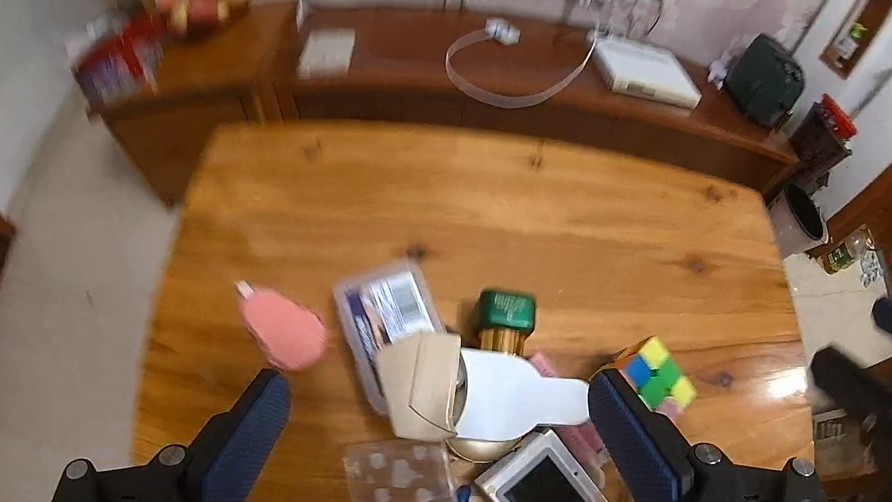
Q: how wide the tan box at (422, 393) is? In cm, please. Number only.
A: 3.9
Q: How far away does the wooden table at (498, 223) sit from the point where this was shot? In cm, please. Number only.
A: 29.9
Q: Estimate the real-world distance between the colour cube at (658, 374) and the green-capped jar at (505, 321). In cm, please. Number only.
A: 10.7
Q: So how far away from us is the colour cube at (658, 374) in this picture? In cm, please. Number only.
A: 20.9
